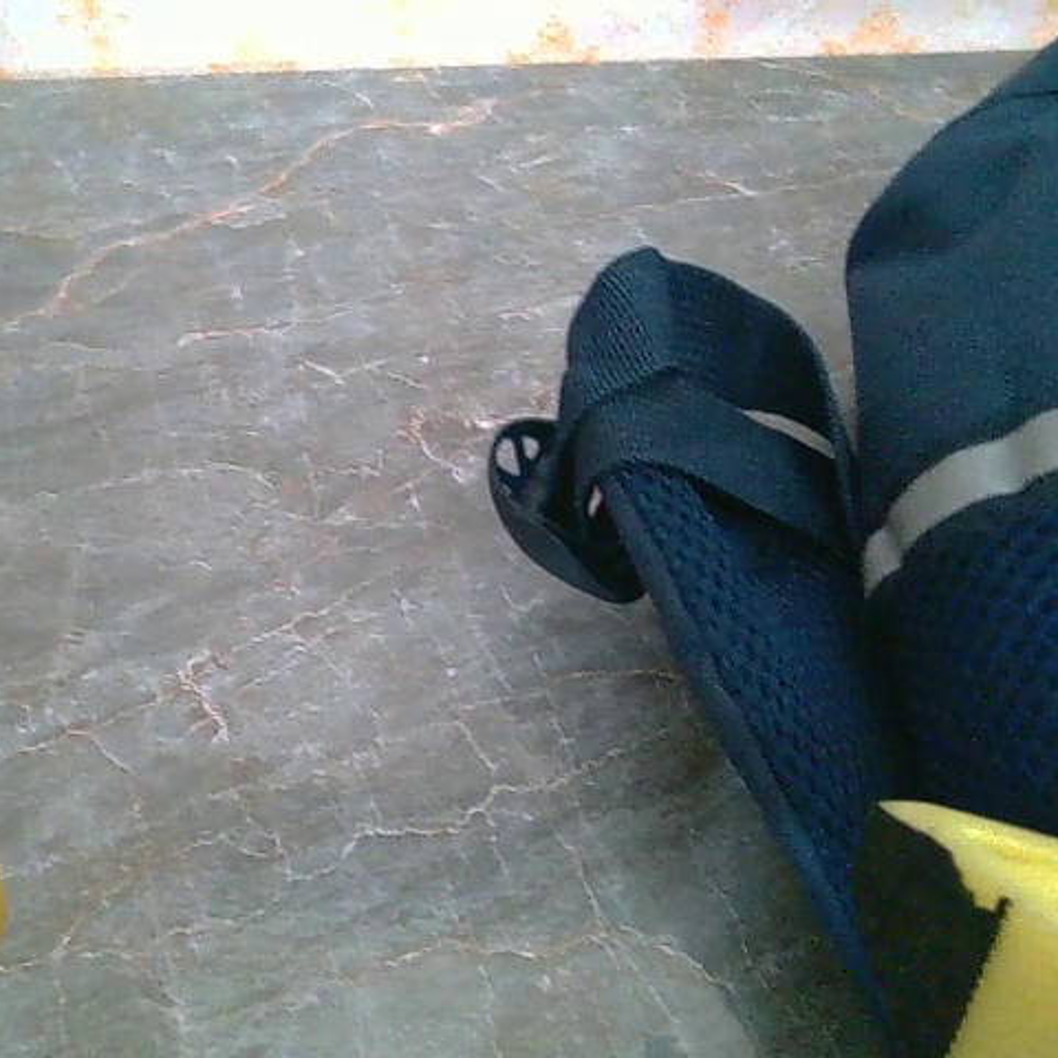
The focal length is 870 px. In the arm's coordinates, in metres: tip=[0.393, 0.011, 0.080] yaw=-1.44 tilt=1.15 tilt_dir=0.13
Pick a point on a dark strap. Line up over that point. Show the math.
Dark strap: at (679, 351)
Going straight down, the gripper lands at: (435, 998)
Offset right in the image ≈ 0.046 m
Offset up in the image ≈ 0.090 m
Image right, in the arm's axes = (cos(yaw), sin(yaw)) = (cos(-1.44), sin(-1.44)) = (0.130, -0.991)
Image up, in the arm's axes = (-sin(yaw), cos(yaw)) = (0.991, 0.130)
Move = offset right × image right + offset up × image up = 0.046 × (0.130, -0.991) + 0.090 × (0.991, 0.130) = (0.095, -0.034) m
New position = tip + move = (0.393, 0.011) + (0.095, -0.034) = (0.488, -0.023) m
Length of the move = √(0.095² + (-0.034)²) = 0.101 m
Lined up to begin with (within 0.02 m)? 0.101 ≥ 0.02, so no
